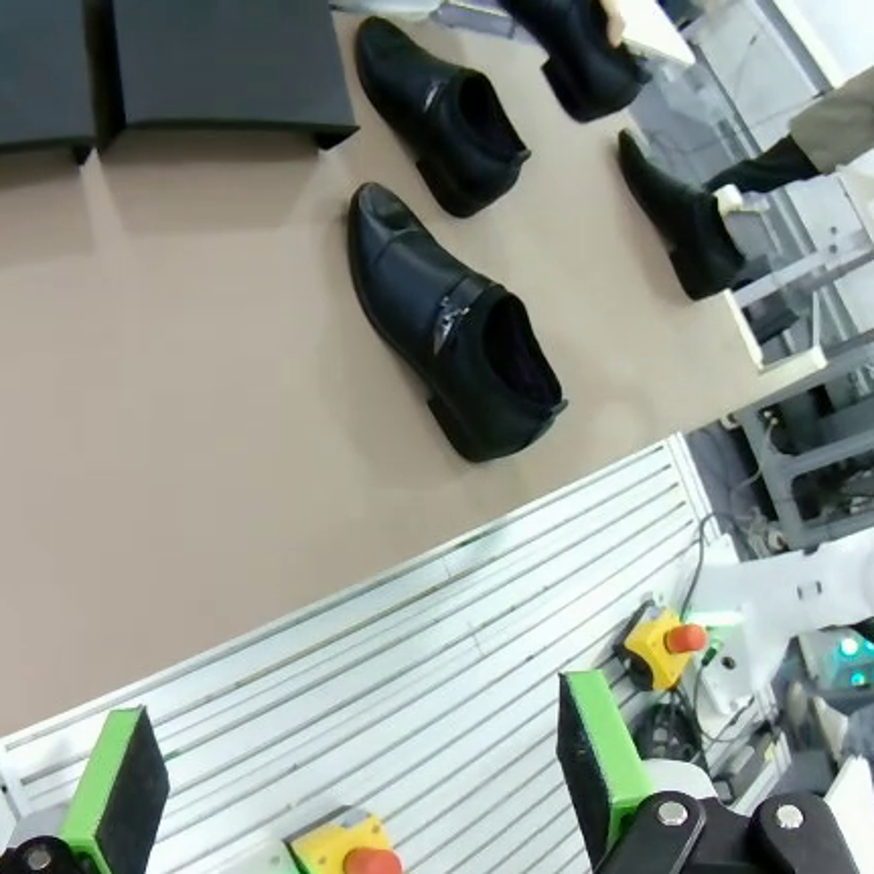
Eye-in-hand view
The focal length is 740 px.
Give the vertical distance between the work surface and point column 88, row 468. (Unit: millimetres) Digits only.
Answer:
0
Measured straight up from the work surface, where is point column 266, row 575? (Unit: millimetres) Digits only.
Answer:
0
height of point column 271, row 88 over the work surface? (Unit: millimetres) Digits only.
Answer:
73
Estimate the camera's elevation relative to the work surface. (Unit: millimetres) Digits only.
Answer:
477
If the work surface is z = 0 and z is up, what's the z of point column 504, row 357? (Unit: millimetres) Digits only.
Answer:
71
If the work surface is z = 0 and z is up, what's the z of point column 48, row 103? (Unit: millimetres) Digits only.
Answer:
68
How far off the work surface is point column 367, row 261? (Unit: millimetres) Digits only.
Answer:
20
